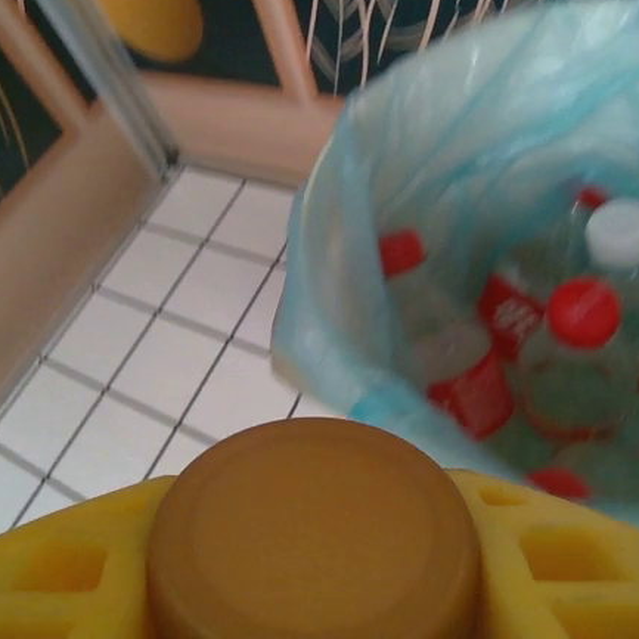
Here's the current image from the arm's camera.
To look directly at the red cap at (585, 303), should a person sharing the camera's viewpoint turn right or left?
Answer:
right
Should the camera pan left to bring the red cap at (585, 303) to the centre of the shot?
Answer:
no
